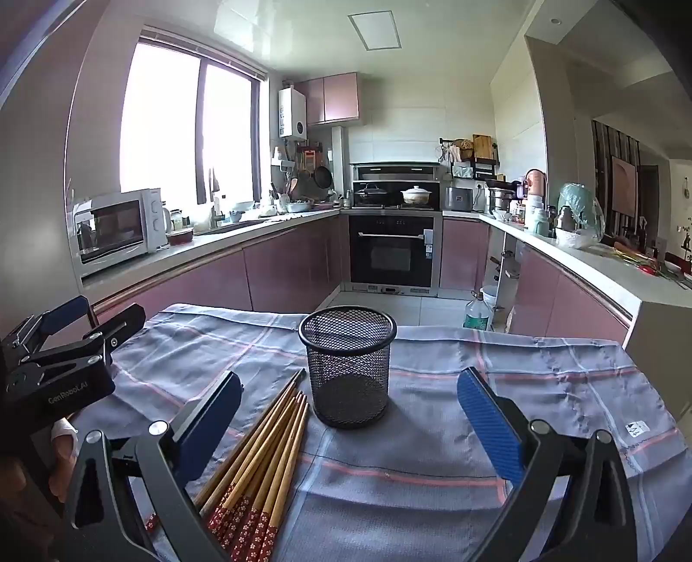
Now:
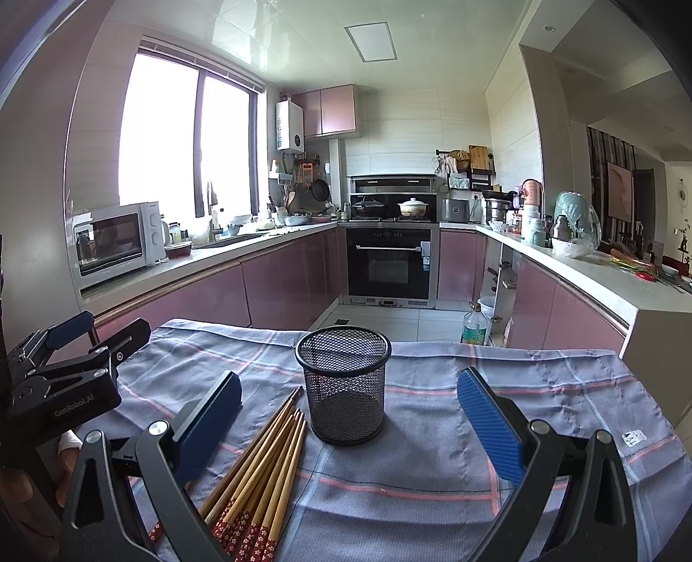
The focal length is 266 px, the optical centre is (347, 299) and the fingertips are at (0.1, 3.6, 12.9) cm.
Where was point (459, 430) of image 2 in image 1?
[464, 415]
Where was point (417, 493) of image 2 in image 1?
[422, 478]
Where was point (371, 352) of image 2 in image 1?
[375, 333]
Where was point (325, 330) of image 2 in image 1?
[328, 310]
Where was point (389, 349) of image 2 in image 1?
[393, 329]
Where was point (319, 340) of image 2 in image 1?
[322, 320]
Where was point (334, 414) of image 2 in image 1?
[338, 397]
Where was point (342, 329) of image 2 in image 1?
[346, 309]
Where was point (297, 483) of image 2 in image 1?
[299, 468]
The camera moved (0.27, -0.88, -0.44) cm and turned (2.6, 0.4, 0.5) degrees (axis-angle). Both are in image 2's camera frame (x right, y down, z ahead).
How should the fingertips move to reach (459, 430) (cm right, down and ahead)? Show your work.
Same point in image 1: (464, 415)
Lens distortion: too large to triangulate
Depth ≈ 24.2 cm
Right of the camera ≈ 12.1 cm
Down from the camera ≈ 14.1 cm
Offset = (right, down, depth) - fingertips = (12.1, 14.1, 24.2) - (0.1, 3.6, 12.9) = (12.0, 10.5, 11.3) cm
Between the fingers? no
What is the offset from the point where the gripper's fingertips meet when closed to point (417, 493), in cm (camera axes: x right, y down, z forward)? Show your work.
Same point in image 1: (422, 478)
Lens distortion: too large to triangulate
Depth ≈ 17.8 cm
Right of the camera ≈ 6.0 cm
Down from the camera ≈ 16.7 cm
Offset = (right, down, depth) - fingertips = (6.0, 16.7, 17.8) - (0.1, 3.6, 12.9) = (5.9, 13.1, 4.9) cm
Between the fingers? no
